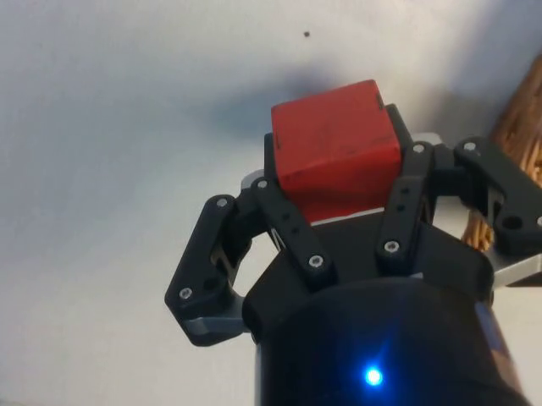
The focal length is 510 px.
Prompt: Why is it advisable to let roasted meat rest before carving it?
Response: Resting helps the meat retain its juices when it is carved.

Prompt: What's the z-distance of the surface at 410,90 from the camera? Say it as you would aloud.
Response: twenty-eight centimetres

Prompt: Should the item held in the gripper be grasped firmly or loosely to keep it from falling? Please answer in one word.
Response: Firmly

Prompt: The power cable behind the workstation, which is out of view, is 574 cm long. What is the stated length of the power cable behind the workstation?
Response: 574 cm

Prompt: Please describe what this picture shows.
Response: A black robotic gripper with a glowing blue light holds a red block above a pale surface, with part of a brown woven object visible at the right.

Prompt: In this picture, how far from the camera is the cube near 334,139? Say it as you would aloud.
Response: eighteen centimetres

Prompt: whether the surface at 141,331 is farther from the viewer than the surface at 390,123
Response: yep

Prompt: quick check: the surface at 36,150 or the surface at 47,281 closer to cam?
Response: the surface at 36,150

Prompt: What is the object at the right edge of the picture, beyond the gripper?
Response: A brown woven object, possibly a basket

